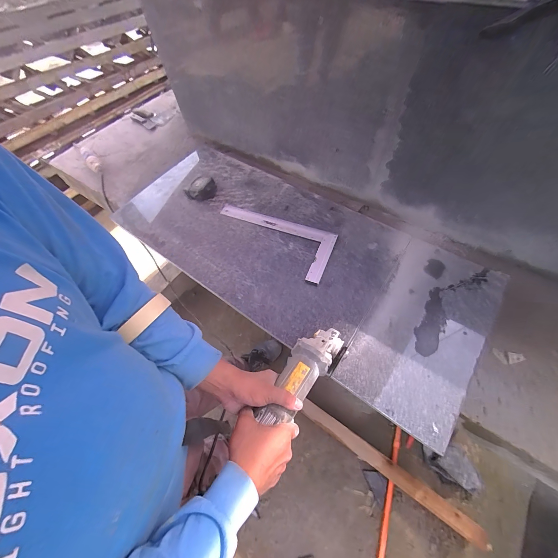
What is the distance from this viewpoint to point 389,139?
61.1cm

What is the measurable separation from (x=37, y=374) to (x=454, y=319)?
686 mm

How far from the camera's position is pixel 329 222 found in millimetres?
730

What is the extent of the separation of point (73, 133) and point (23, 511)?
2417mm

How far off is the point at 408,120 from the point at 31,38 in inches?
88.45

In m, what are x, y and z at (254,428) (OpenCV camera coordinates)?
(-0.036, 0.217, 0.370)

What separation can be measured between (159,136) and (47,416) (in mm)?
1209

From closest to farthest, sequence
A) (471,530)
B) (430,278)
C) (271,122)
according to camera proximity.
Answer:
1. (430,278)
2. (271,122)
3. (471,530)

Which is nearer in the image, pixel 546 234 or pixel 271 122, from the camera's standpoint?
pixel 546 234

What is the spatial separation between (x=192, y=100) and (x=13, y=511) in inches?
42.81

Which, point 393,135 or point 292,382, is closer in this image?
point 292,382

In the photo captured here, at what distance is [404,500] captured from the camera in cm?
99.8

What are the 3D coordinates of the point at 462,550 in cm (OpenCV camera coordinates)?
(66.5, 98.7, 92.2)

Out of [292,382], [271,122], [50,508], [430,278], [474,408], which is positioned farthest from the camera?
[271,122]

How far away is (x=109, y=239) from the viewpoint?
1.081 ft

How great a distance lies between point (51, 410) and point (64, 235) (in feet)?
0.546

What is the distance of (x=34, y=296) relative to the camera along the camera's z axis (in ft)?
0.636

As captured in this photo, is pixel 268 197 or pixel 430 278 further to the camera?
pixel 268 197

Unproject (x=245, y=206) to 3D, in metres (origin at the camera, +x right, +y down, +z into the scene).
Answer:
(-0.102, -0.224, 0.779)

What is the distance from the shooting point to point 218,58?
77.1 centimetres

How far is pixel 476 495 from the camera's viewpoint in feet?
3.208

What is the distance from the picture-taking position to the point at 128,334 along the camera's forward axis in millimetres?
330

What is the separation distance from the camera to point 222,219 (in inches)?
30.05
